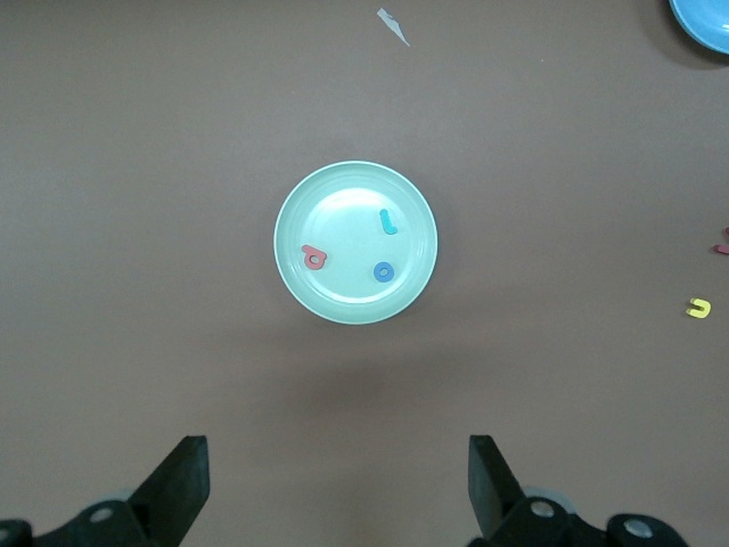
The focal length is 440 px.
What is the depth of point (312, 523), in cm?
60.9
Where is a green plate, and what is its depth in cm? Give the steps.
Position in the image: (355, 238)
Endpoints: (355, 161), (355, 324)
Apparent size = 324 - 161 = 163 px
Actual size ≈ 19.7 cm
Depth = focal length × actual size / apparent size = 440 × 19.7 / 163 = 53.2 cm
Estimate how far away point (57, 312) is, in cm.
56.6
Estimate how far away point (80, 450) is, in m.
0.591
